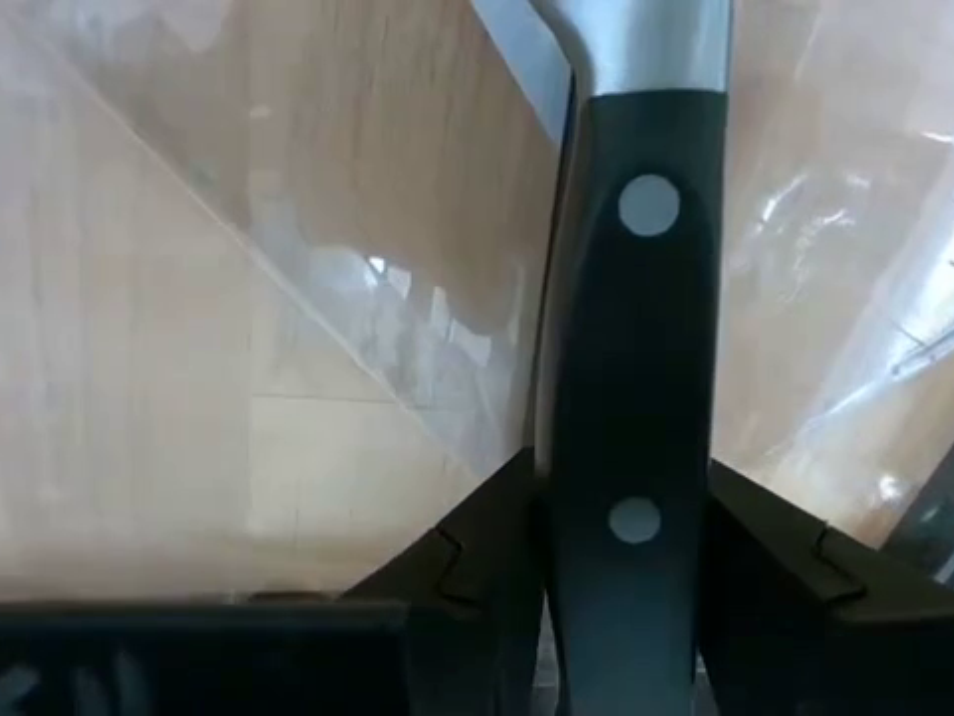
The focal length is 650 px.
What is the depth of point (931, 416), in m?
0.20
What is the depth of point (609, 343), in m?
0.07
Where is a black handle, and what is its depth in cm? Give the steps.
Pixel: (633, 281)
Edges: (538, 395), (711, 406)
Apparent size = sqrt((711 - 538)^2 + (406 - 395)^2) = 173 px
Real size ≈ 2.0 cm
Depth = focal length * real size / apparent size = 650 * 2.0 / 173 = 7.5 cm
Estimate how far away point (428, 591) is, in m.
0.06
